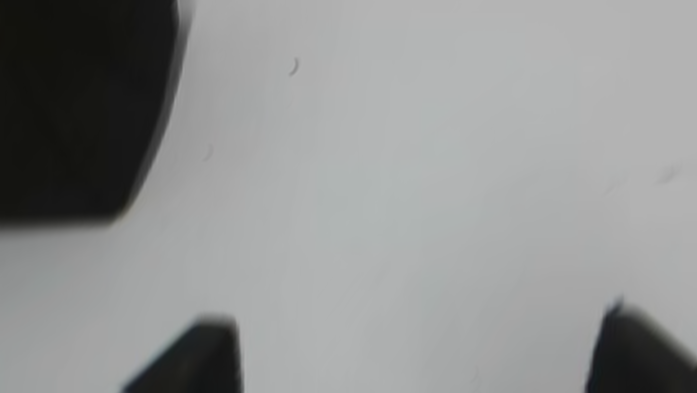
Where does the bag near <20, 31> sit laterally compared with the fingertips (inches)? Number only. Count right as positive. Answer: -6.3
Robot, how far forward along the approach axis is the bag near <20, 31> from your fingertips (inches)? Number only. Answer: 9.5
